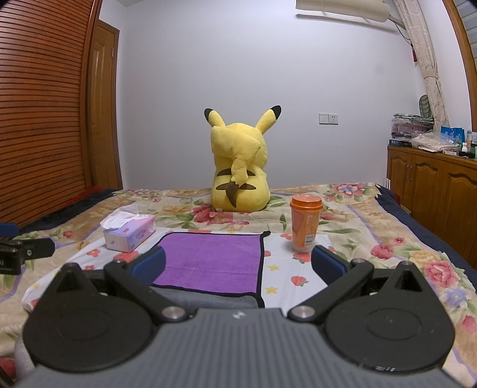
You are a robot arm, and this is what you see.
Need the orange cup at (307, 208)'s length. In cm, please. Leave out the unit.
14.4
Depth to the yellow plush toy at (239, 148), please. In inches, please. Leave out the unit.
31.4
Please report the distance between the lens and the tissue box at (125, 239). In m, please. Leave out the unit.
0.515
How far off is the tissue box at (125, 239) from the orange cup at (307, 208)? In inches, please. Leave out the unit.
18.2
